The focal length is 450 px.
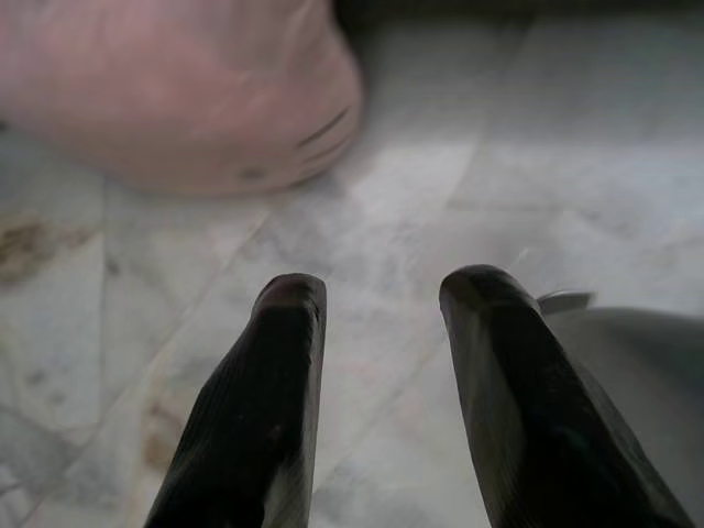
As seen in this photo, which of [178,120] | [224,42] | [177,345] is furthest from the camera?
[177,345]

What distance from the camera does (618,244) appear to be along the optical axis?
1.922 ft

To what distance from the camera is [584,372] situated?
0.07 m

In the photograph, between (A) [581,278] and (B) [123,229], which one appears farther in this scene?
(B) [123,229]

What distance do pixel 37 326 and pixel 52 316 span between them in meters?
0.04

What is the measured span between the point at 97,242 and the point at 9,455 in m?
0.41

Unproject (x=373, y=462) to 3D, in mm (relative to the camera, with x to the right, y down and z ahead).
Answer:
(23, 282, 635)

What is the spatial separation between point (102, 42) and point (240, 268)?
359 mm

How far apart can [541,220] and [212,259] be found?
477mm

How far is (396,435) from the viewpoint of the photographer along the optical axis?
0.63 m

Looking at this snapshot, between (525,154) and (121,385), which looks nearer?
(525,154)

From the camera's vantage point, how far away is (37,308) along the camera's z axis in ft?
2.56

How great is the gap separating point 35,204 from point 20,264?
0.11m

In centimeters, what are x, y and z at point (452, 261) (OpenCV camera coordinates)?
(13.2, -0.5, 61.8)

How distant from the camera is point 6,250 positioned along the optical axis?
0.81 m

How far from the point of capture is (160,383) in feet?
2.29

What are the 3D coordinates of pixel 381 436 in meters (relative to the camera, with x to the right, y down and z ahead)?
(0.034, 0.243, 0.633)

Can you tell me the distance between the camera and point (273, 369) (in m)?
0.06

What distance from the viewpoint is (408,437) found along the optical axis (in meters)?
0.63

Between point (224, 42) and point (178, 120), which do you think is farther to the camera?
point (178, 120)

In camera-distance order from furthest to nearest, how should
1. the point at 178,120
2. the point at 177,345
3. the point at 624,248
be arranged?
the point at 177,345 > the point at 624,248 > the point at 178,120

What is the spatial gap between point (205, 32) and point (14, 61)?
184 millimetres

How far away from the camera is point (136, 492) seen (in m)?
0.71
